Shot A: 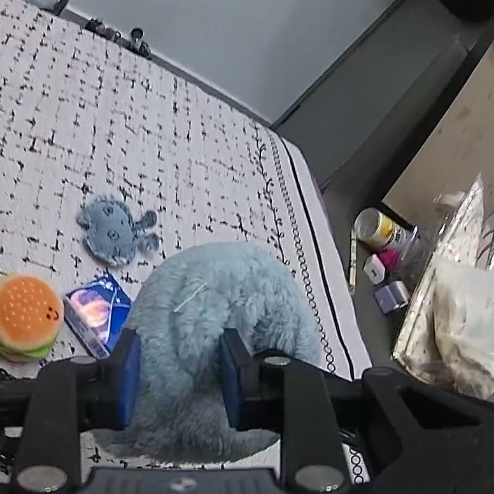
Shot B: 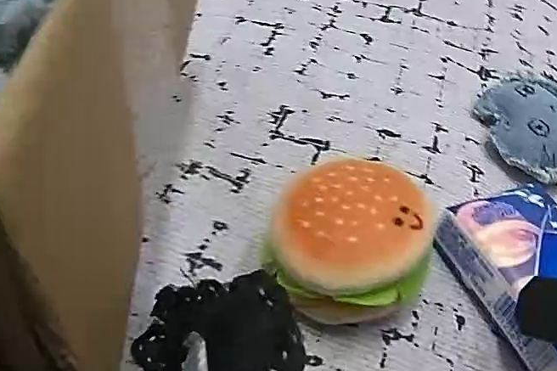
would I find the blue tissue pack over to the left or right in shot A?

left

